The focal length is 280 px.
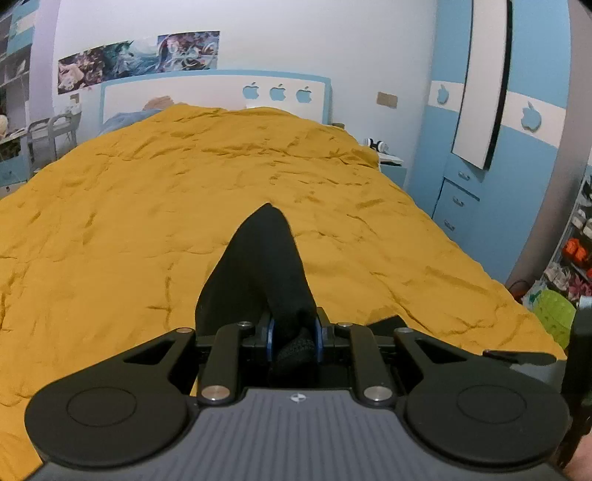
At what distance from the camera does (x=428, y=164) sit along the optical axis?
191.4cm

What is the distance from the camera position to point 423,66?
1.689 meters

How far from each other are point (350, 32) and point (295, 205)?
1695 millimetres

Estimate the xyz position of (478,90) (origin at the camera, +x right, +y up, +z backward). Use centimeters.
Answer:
(111.6, 95.8, -123.8)

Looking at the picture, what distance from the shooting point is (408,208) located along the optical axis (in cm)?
81.4

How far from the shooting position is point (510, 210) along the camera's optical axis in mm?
1173

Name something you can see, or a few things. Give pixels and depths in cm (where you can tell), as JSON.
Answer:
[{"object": "pants", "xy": [263, 266]}, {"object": "blue wardrobe", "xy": [492, 122], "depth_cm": 119.0}]

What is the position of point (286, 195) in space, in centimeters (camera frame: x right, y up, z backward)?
(-3.4, 13.9, -76.4)

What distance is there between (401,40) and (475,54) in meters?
0.632

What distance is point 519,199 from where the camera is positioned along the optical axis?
3.619 feet

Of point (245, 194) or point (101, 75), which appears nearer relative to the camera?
point (245, 194)

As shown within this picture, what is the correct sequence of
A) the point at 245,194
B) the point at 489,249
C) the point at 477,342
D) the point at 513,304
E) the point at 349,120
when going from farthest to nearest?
the point at 349,120 > the point at 489,249 > the point at 245,194 > the point at 513,304 > the point at 477,342

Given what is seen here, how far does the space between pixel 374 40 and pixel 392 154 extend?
93.4 centimetres

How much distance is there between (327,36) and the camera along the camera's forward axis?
5.057ft

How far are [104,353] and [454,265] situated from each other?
65.3cm

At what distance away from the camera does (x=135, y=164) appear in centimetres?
92.9

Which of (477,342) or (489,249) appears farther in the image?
(489,249)

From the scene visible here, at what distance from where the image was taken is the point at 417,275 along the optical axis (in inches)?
19.39
